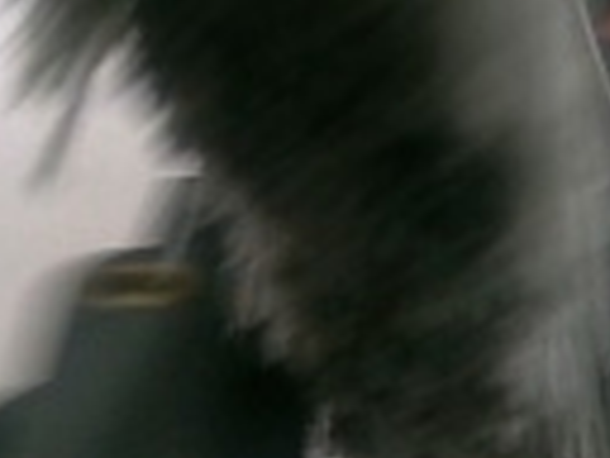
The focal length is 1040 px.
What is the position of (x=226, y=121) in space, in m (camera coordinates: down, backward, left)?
(-0.006, -0.058, 0.004)

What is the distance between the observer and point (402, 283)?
0.214 feet

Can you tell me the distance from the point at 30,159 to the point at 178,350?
239mm

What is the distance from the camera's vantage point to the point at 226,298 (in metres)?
0.08

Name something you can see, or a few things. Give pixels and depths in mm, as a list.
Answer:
- blurred bristles (388, 64): 54 mm

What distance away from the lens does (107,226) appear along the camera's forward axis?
28.8 centimetres

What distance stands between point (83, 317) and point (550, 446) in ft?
0.12

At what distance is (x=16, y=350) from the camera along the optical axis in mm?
247

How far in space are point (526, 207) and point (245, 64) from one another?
19mm

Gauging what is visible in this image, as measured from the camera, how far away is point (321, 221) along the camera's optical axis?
6.3 centimetres

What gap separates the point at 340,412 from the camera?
0.08 meters

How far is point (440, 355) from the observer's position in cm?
7.0

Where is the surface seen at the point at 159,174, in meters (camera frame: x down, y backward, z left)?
(-0.017, -0.311, 0.043)

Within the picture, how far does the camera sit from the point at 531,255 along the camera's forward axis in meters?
0.06
